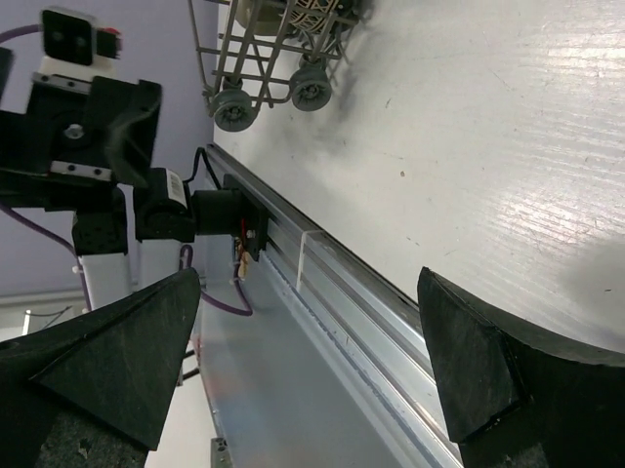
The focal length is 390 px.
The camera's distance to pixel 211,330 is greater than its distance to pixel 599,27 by 0.70 metres.
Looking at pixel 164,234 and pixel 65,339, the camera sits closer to pixel 65,339.
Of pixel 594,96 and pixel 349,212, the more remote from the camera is pixel 349,212.
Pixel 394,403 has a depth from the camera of 0.25 metres.
